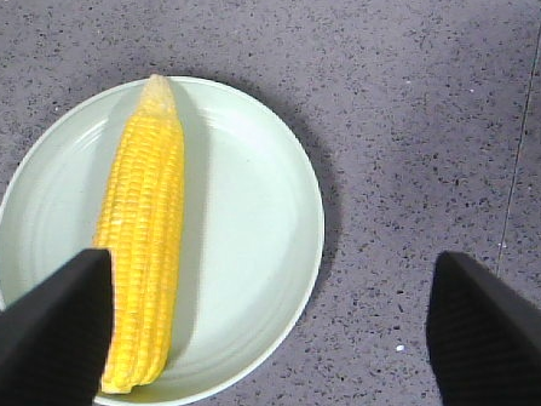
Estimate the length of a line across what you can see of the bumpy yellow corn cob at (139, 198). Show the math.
Actual span ≈ 18.1 cm
Opposite edges: (125, 391), (149, 77)
Span in the image = √((149 − 125)² + (391 − 77)²) = 315 px
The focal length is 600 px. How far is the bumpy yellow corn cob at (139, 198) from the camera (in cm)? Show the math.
Depth = focal length × actual span ÷ span in the image = 600 × 18.1 ÷ 315 = 34.5 cm
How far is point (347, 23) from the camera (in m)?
0.42
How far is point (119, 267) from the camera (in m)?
0.32
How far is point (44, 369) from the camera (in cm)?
8.7
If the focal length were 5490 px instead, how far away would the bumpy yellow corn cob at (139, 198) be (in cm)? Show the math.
Depth = focal length × actual span ÷ span in the image = 5490 × 18.1 ÷ 315 = 315.5 cm
